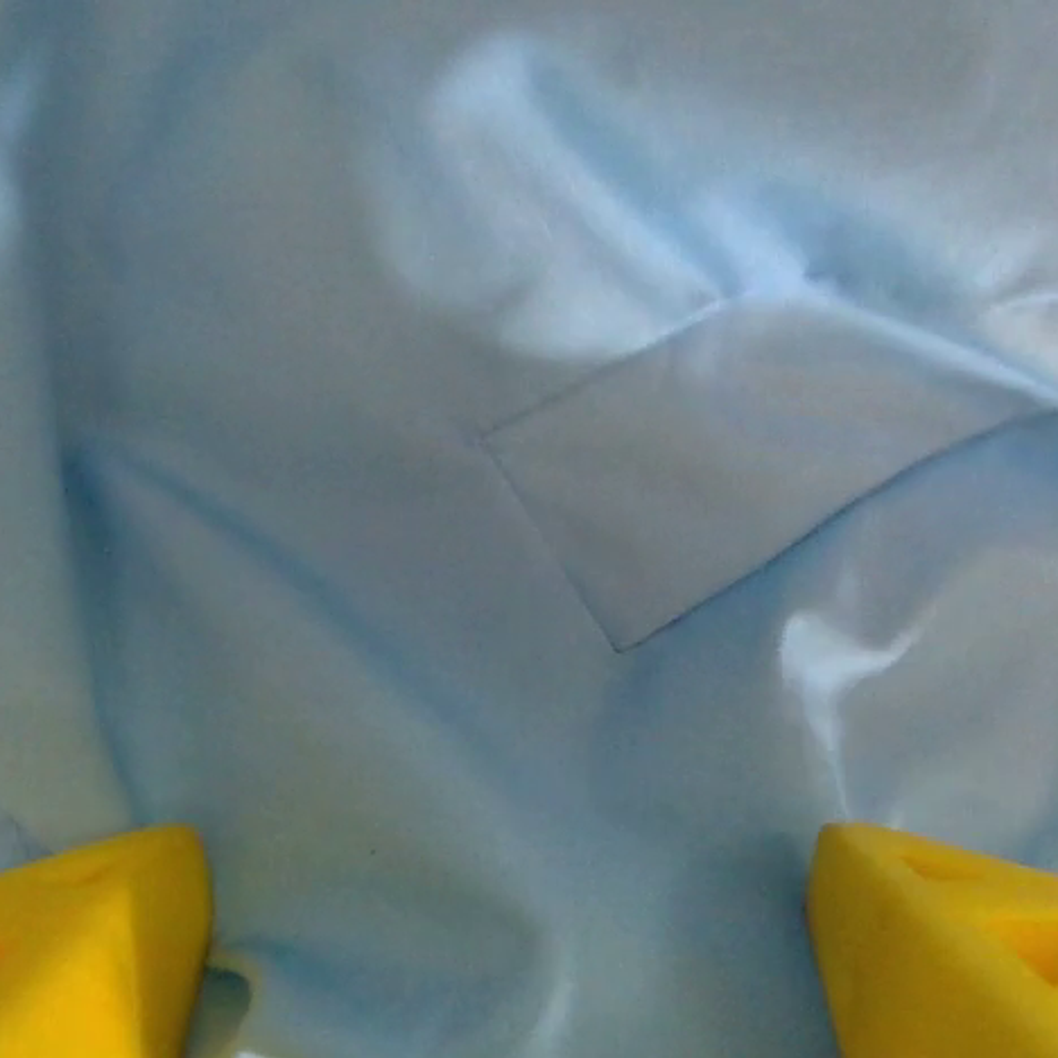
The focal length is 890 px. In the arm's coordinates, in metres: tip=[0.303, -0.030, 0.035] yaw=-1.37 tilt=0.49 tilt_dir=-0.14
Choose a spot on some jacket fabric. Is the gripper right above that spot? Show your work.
Jacket fabric: pixel (516, 747)
Where the gripper would land: (503, 860)
Offset right in the picture ≈ 0.002 m
Offset up in the picture ≈ 0.012 m
Picture right, in the arm's axes = (cos(yaw), sin(yaw)) = (cos(-1.37), sin(-1.37)) = (0.199, -0.980)
Picture up, in the arm's axes = (-sin(yaw), cos(yaw)) = (0.980, 0.199)
Move = offset right × picture right + offset up × picture up = 0.002 × (0.199, -0.980) + 0.012 × (0.980, 0.199) = (0.012, 0.000) m
Target = tip + move = (0.303, -0.030) + (0.012, 0.000) = (0.315, -0.030) m
Length of the move = √(0.012² + 0.000²) = 0.012 m
Lined up (within 0.02 m)? 0.012 < 0.02, so yes
